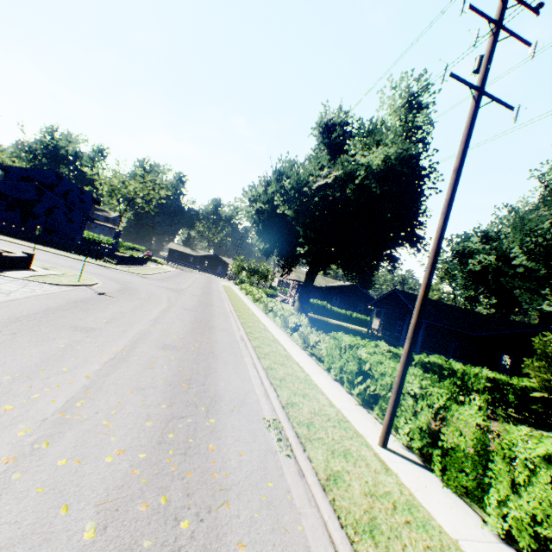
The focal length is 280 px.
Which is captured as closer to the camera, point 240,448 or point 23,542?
point 23,542

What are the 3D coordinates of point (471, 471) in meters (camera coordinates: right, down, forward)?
(3.84, 3.84, 5.42)

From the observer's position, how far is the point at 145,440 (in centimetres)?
467

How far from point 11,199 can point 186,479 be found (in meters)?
41.9

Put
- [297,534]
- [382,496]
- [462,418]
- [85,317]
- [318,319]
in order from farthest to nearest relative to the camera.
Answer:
1. [318,319]
2. [85,317]
3. [462,418]
4. [382,496]
5. [297,534]

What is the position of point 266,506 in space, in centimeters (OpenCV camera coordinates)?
(-13, 338, 404)

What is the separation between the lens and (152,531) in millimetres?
3211

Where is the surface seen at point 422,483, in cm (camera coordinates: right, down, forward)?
(295, 418, 556)

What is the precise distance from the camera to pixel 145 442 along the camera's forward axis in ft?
15.2

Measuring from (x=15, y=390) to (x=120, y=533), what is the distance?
11.8ft

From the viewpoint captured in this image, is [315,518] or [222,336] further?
[222,336]

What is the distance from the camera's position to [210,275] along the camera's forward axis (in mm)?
76312

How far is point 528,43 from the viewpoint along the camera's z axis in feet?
22.8

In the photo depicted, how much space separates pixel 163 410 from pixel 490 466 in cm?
629

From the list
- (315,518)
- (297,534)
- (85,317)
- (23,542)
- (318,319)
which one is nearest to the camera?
(23,542)

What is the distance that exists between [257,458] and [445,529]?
10.6ft

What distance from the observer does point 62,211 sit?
34375mm

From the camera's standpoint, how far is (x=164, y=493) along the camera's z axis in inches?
148

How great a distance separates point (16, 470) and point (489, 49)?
478 inches

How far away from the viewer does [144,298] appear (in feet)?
55.3

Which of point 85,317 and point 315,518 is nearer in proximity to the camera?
point 315,518

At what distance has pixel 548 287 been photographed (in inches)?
1159

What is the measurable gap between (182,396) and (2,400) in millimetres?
3118
